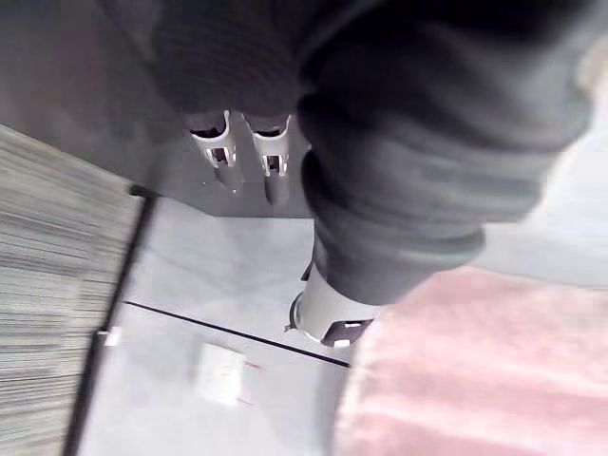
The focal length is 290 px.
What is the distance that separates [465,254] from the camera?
0.235ft

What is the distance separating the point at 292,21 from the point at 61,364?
815 mm

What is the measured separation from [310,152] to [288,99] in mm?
26

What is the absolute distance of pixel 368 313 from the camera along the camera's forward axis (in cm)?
10.4

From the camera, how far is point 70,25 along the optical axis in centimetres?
18.0

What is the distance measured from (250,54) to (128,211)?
0.743 m

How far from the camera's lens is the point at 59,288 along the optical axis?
0.586 meters

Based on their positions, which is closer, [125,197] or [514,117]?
[514,117]

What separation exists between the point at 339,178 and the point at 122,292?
0.800 m

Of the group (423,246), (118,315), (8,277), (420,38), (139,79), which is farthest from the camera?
(118,315)

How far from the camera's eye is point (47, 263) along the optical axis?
56.2cm

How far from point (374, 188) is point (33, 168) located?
708 millimetres

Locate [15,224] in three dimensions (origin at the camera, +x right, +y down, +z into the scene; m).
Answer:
(-0.533, -0.023, 0.511)

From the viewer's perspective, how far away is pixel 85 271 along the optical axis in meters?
0.628

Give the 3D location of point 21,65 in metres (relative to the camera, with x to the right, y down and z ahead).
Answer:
(-0.235, -0.138, 0.225)

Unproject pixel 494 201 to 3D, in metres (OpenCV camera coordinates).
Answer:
(0.039, -0.008, 0.063)

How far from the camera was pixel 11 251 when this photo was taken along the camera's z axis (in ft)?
1.675

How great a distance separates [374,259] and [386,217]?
0.044 feet

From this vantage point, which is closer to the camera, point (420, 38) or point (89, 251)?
point (420, 38)

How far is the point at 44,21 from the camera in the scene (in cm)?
17.9

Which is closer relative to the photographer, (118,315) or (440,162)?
(440,162)

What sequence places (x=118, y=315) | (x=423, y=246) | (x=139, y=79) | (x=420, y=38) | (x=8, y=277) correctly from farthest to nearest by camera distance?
1. (x=118, y=315)
2. (x=8, y=277)
3. (x=139, y=79)
4. (x=423, y=246)
5. (x=420, y=38)

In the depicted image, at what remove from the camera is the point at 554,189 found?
340 millimetres
